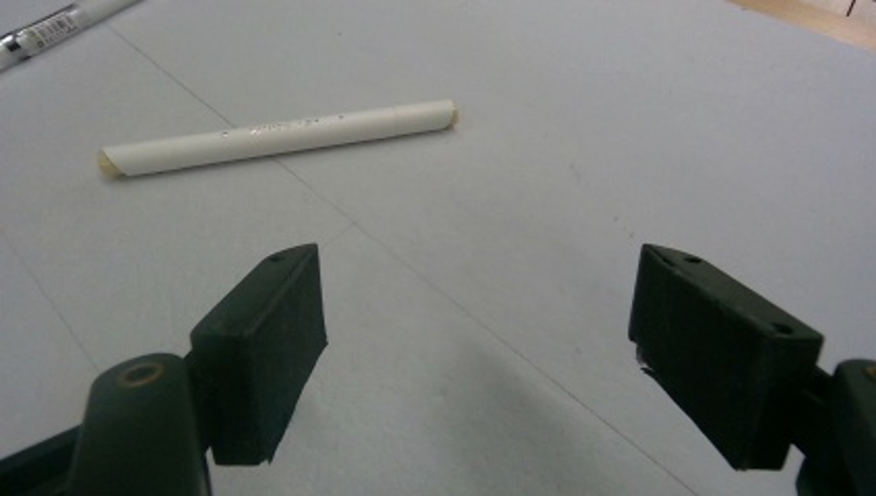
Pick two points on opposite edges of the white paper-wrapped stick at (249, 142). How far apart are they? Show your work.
Actual size ≈ 14.7 cm
Edges: (100, 164), (458, 113)
Apparent size = √((458 − 100)² + (164 − 113)²) = 362 px
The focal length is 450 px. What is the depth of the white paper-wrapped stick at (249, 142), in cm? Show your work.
Distance from the camera = focal length × actual size ÷ apparent size = 450 × 14.7 ÷ 362 = 18.3 cm
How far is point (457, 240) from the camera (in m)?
0.172
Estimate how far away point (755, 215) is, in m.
0.186
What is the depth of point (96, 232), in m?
0.167
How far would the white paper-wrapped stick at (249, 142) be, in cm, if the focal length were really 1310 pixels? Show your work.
Distance from the camera = focal length × actual size ÷ apparent size = 1310 × 14.7 ÷ 362 = 53.2 cm
